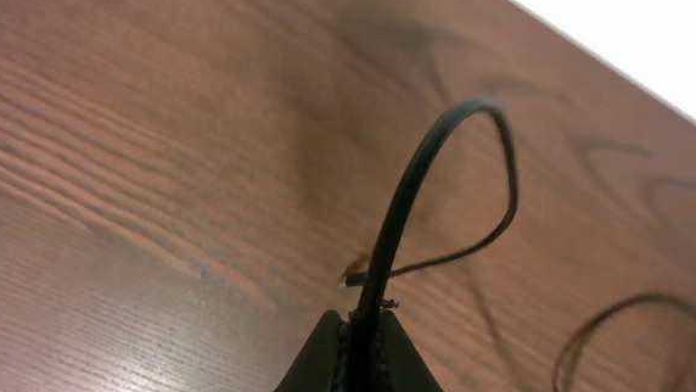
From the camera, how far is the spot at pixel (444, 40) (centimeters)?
Approximately 35.1 cm.
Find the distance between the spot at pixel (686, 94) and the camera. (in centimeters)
It's 39.4 cm away.
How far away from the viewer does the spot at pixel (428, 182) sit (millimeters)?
Estimated at 331 mm.
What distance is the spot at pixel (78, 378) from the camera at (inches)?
About 10.1 in.
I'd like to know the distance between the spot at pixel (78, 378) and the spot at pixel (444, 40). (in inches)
~14.8 in
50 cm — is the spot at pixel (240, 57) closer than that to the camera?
yes
